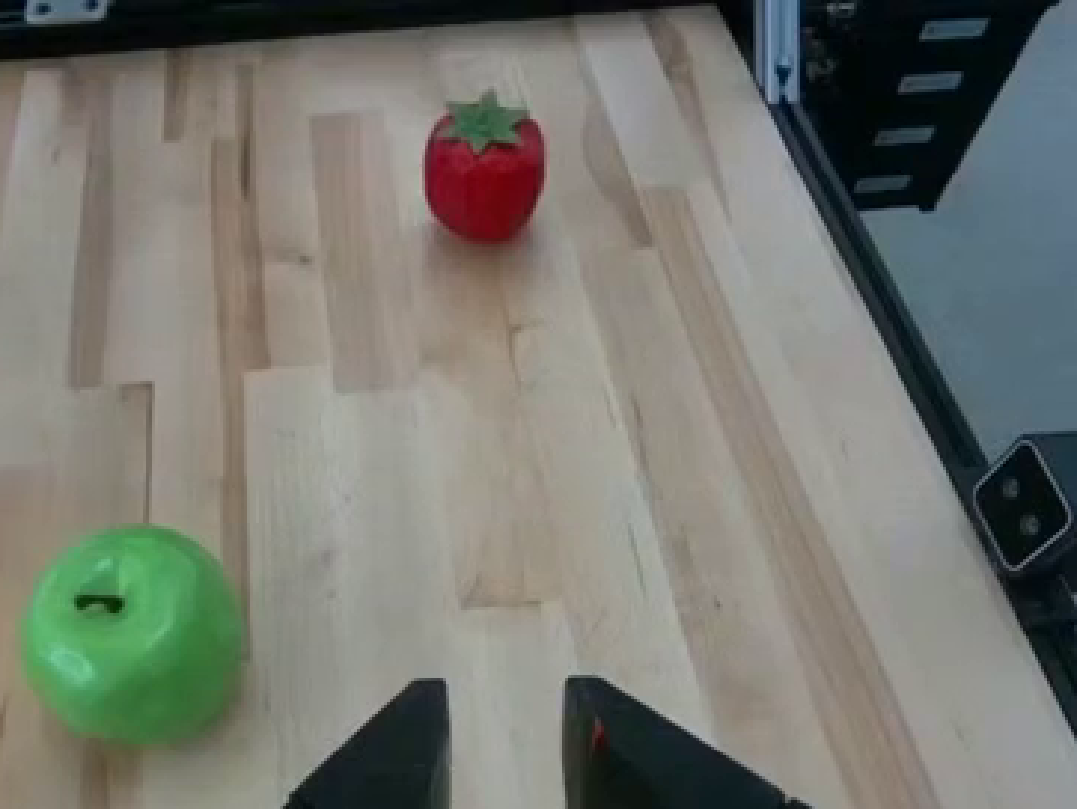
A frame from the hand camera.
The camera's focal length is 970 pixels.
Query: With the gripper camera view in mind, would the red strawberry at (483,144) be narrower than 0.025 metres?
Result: No.
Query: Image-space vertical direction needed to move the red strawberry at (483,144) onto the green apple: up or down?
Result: Down.
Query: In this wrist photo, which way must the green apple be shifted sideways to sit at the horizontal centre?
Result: Right.
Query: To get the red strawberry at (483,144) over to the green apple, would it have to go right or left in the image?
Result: Left.
